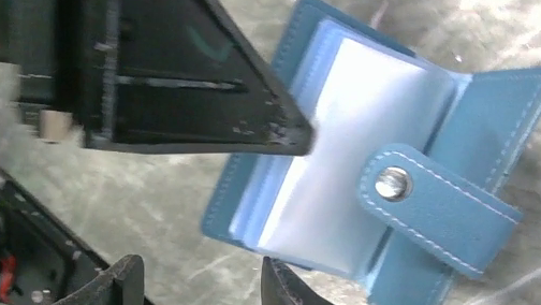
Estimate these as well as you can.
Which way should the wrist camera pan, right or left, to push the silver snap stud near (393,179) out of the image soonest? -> Left
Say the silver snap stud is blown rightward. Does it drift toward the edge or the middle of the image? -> The edge
